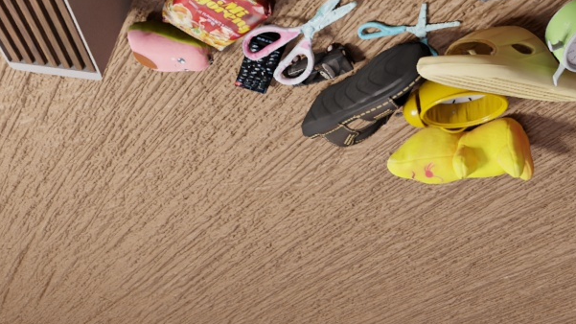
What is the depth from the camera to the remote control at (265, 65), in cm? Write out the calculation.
Opposite edges: (271, 32), (249, 90)
Physical size across the view ~ 8.2 cm
Apparent size = sqrt((271 - 249)**2 + (90 - 32)**2) = 62 px
Focal length ~ 880 px
Distance from the camera = focal length * physical size / apparent size = 880 * 8.2 / 62 = 116.4 cm
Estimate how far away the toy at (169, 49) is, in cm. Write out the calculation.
Opposite edges: (126, 36), (211, 60)
Physical size across the view ~ 11.5 cm
Apparent size = sqrt((211 - 126)**2 + (60 - 36)**2) = 88 px
Distance from the camera = focal length * physical size / apparent size = 880 * 11.5 / 88 = 115.0 cm
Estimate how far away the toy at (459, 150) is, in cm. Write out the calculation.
Opposite edges: (387, 159), (531, 153)
Physical size across the view ~ 20.1 cm
Apparent size = sqrt((531 - 387)**2 + (159 - 153)**2) = 144 px
Distance from the camera = focal length * physical size / apparent size = 880 * 20.1 / 144 = 122.8 cm
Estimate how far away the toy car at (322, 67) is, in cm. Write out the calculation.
Opposite edges: (286, 76), (348, 50)
Physical size across the view ~ 8.8 cm
Apparent size = sqrt((348 - 286)**2 + (76 - 50)**2) = 67 px
Distance from the camera = focal length * physical size / apparent size = 880 * 8.8 / 67 = 115.6 cm
